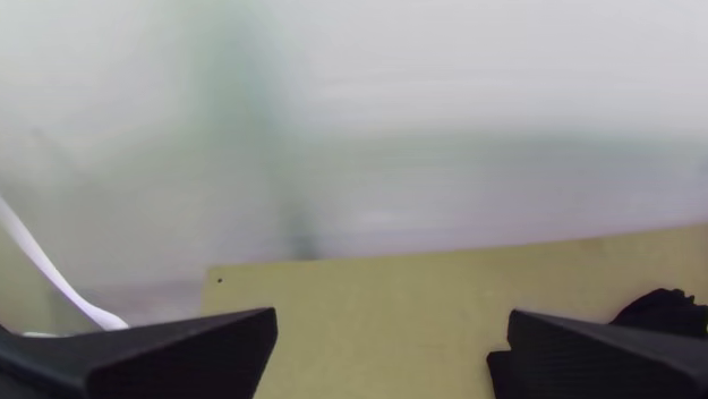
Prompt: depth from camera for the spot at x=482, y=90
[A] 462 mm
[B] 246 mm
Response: [A] 462 mm

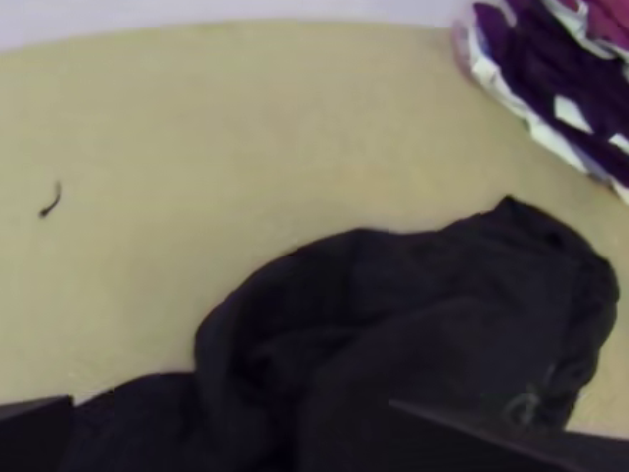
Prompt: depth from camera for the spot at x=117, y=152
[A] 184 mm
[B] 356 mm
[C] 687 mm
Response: [B] 356 mm

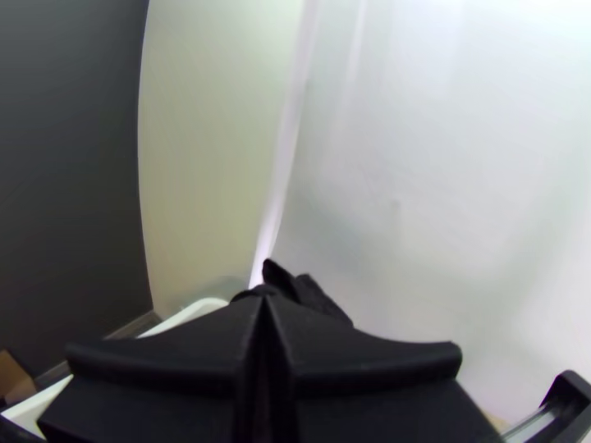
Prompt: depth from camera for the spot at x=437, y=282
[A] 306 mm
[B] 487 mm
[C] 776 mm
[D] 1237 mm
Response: [B] 487 mm

